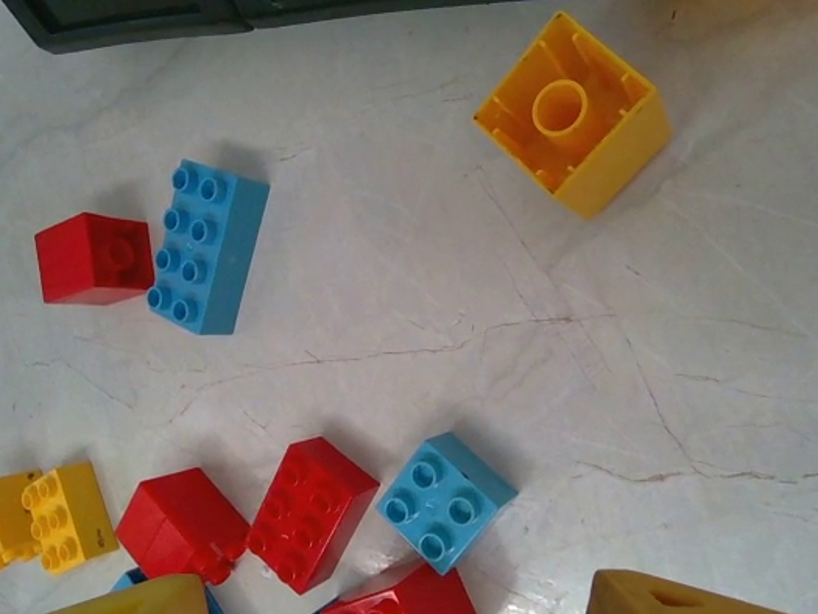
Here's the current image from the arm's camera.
- Name the object, the yellow-orange lego brick @ (581, 120) or the blue lego @ (214, 214), that is farther from the gripper's fingertips.
Options: the yellow-orange lego brick | the blue lego
- the blue lego
- Imagine the robot picked up the red lego @ (315, 505) and placed it at the yellow-orange lego brick @ (581, 120). Would it have moved the object closer to the camera or farther from the camera?
Options: closer | farther
- closer
- Say left or right: where is the gripper relative to the red lego @ (315, 505) in the picture?
Options: left | right
- right
- To be placed on the blue lego @ (214, 214), does the red lego @ (315, 505) have to go down or up in the frame?
Options: down | up
- up
